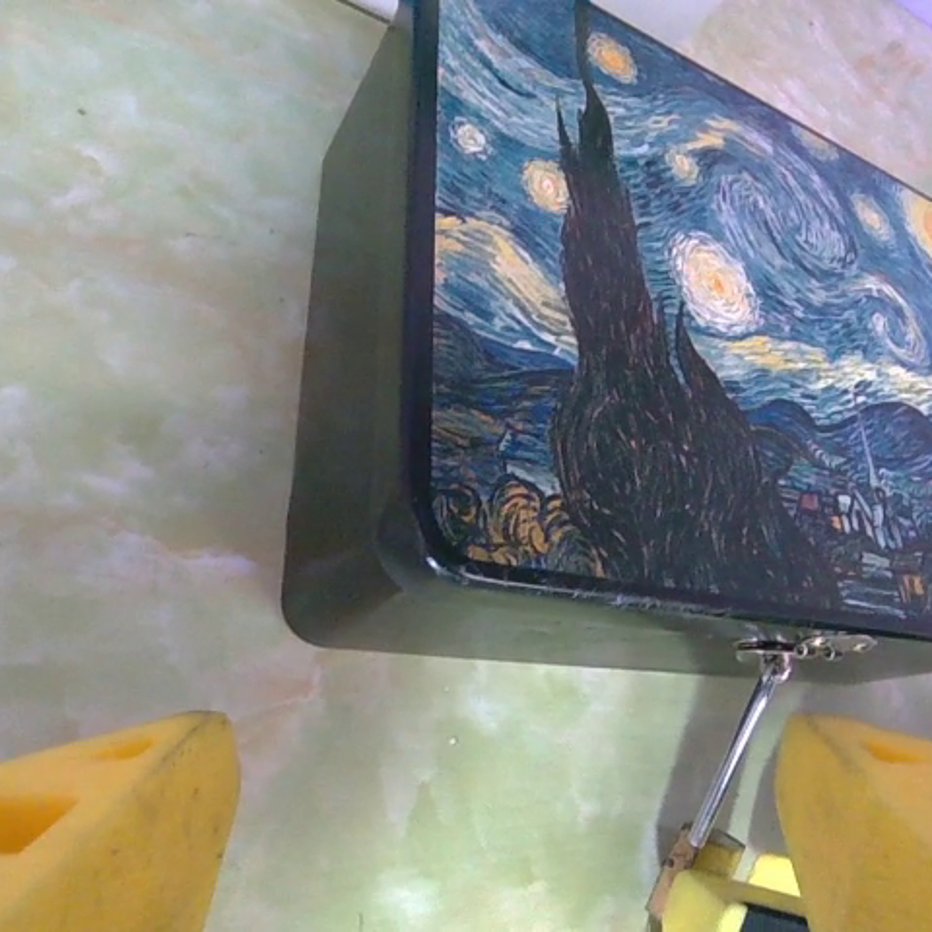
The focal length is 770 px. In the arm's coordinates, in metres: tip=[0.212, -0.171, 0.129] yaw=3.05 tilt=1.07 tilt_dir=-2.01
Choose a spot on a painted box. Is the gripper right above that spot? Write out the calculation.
Painted box: at (692, 350)
Going straight down, the gripper lands at: (258, 765)
Offset right in the picture ≈ 0.070 m
Offset up in the picture ≈ 0.095 m
Picture right, in the arm's axes = (cos(yaw), sin(yaw)) = (cos(3.05), sin(3.05)) = (-0.996, 0.091)
Picture up, in the arm's axes = (-sin(yaw), cos(yaw)) = (-0.091, -0.996)
Move = offset right × picture right + offset up × picture up = 0.070 × (-0.996, 0.091) + 0.095 × (-0.091, -0.996) = (-0.078, -0.088) m
Target = tip + move = (0.212, -0.171) + (-0.078, -0.088) = (0.134, -0.259) m
Distance to move = √((-0.078)² + (-0.088)²) = 0.118 m
Lined up (within 0.02 m)? 0.118 ≥ 0.02, so no
